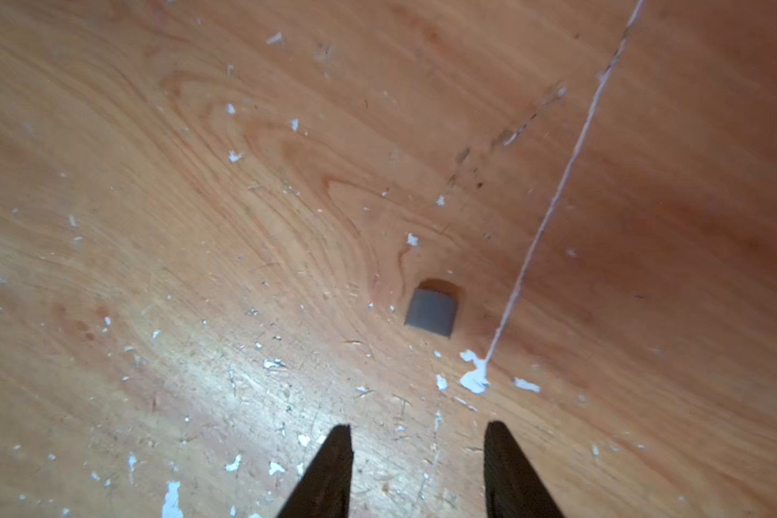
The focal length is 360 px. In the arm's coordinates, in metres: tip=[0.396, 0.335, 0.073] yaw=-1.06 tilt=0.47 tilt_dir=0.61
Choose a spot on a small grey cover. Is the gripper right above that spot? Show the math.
Small grey cover: at (432, 314)
Spot straight below the gripper: (430, 370)
Gap right in the image ≈ 0.002 m
Gap up in the image ≈ 0.023 m
Image right, in the arm's axes = (cos(yaw), sin(yaw)) = (cos(-1.06), sin(-1.06)) = (0.489, -0.872)
Image up, in the arm's axes = (-sin(yaw), cos(yaw)) = (0.872, 0.489)
Move = gap right × image right + gap up × image up = 0.002 × (0.489, -0.872) + 0.023 × (0.872, 0.489) = (0.021, 0.010) m
Goal = tip + move = (0.396, 0.335) + (0.021, 0.010) = (0.417, 0.345) m
Distance to move = √(0.021² + 0.010²) = 0.023 m
Lined up (within 0.02 m)? 0.023 ≥ 0.02, so no
